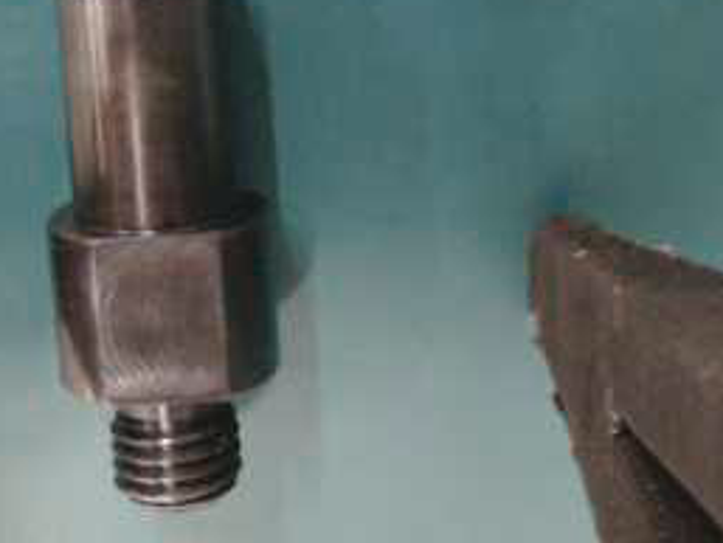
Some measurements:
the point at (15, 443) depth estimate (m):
0.17
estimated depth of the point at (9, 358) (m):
0.17
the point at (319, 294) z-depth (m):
0.17
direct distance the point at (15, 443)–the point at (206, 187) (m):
0.04
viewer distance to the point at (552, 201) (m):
0.17
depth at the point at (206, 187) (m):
0.16
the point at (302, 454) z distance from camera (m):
0.18
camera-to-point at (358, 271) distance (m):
0.17
